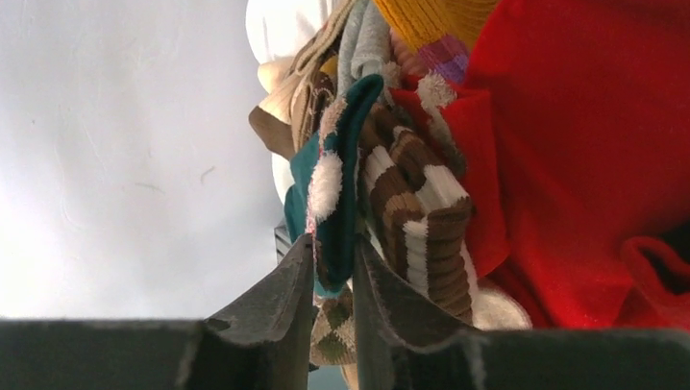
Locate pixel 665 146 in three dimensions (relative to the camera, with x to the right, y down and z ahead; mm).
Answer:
(79, -12, 102)

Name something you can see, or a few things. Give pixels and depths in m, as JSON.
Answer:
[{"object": "dark green sock", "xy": [345, 206], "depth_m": 0.134}]

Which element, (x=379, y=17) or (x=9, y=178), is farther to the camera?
(x=9, y=178)

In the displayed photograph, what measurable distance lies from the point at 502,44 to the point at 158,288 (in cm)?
73.7

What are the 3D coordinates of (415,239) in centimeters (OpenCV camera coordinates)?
(1.9, 1.2, 11.5)

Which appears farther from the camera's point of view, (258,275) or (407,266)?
(258,275)

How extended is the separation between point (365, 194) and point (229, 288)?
698 mm

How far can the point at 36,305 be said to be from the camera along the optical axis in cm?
63.2

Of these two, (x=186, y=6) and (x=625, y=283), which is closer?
(x=625, y=283)

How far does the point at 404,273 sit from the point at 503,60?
6.6cm

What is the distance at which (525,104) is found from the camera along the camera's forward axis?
108mm

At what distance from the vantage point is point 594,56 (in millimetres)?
100

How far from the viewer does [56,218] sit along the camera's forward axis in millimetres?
622

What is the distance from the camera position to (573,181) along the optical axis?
11.2 cm

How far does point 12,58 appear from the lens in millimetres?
561

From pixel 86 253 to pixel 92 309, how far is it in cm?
9.9

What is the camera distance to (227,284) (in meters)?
0.772

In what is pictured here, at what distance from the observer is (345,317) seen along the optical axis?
0.640 feet
